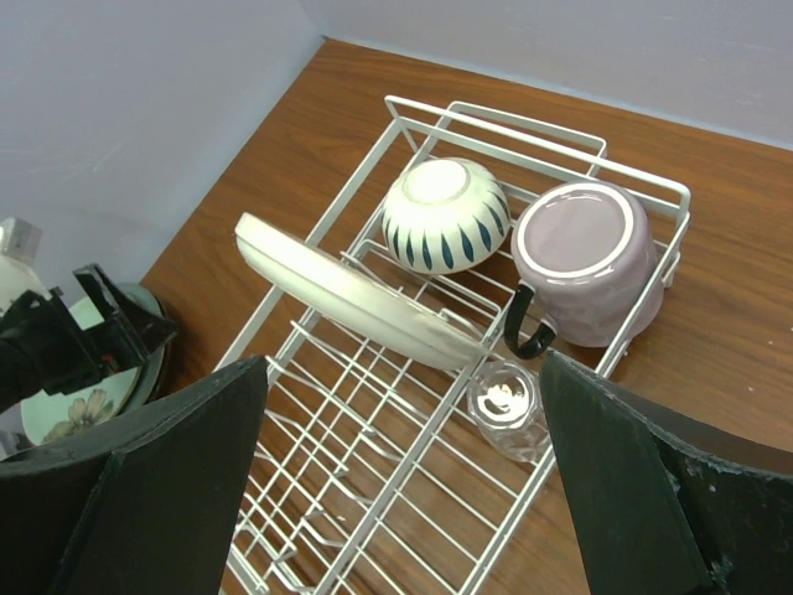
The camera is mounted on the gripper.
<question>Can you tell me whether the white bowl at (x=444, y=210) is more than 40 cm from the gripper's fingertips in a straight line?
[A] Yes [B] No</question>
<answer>[B]</answer>
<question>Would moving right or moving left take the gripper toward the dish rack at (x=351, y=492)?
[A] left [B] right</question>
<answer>[A]</answer>
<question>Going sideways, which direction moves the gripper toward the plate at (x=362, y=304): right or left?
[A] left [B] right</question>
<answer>[A]</answer>
